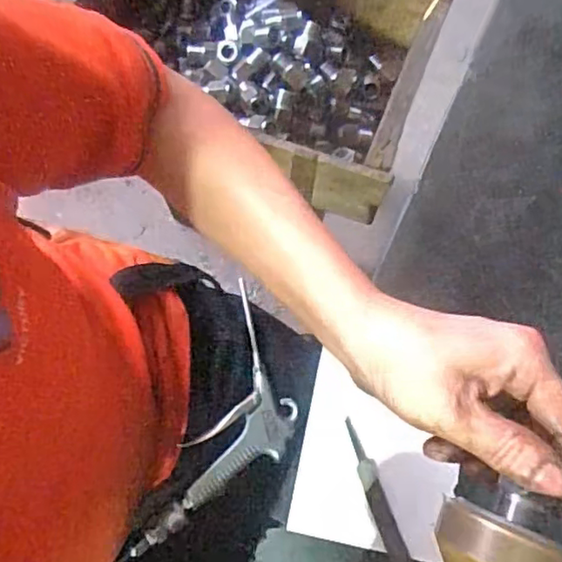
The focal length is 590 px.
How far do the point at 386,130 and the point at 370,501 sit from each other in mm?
319

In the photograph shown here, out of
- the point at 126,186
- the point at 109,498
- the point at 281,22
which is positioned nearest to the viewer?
the point at 109,498

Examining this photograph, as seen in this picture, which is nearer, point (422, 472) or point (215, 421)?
point (422, 472)

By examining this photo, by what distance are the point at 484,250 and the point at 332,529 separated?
0.767 feet

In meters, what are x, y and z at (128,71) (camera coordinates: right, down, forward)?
(-0.078, -0.107, 0.297)

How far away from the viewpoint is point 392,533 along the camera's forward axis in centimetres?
42.1

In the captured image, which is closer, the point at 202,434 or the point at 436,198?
the point at 436,198

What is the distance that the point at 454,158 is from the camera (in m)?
0.47

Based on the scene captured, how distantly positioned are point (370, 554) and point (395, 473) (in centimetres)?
5.6

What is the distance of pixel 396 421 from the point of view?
1.416 ft

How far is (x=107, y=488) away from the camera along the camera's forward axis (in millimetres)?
408

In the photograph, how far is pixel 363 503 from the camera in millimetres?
427

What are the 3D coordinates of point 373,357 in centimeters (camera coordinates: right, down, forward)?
(4.3, 3.6, 28.3)

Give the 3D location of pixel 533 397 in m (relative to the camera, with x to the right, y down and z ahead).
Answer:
(0.112, 0.051, 0.267)

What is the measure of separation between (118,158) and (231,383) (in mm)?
288

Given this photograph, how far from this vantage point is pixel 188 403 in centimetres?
53.0

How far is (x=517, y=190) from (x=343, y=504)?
0.887 ft

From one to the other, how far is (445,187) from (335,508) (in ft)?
0.83

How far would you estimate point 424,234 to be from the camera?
468mm

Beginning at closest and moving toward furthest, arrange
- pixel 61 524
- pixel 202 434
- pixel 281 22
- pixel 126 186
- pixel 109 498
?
pixel 61 524 < pixel 109 498 < pixel 202 434 < pixel 281 22 < pixel 126 186

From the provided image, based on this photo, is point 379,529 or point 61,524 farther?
point 379,529

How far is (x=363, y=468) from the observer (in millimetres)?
431

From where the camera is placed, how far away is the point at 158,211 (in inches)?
41.60
